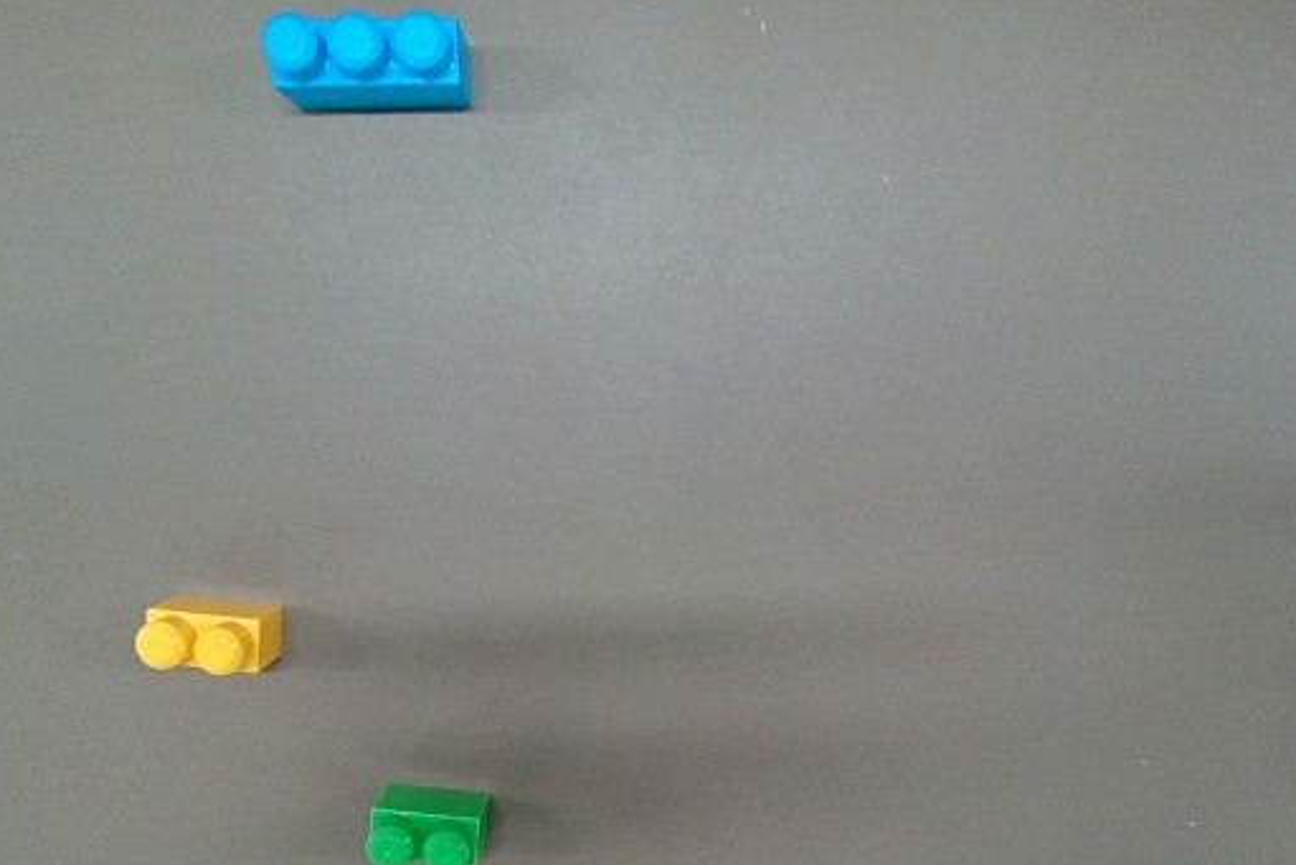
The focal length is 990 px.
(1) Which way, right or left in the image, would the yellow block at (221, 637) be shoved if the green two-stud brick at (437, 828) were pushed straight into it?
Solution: Left
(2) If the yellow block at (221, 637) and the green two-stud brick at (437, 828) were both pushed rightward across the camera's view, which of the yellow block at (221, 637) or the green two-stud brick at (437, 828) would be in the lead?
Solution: The green two-stud brick
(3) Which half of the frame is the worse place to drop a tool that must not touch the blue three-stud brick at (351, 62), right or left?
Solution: Left
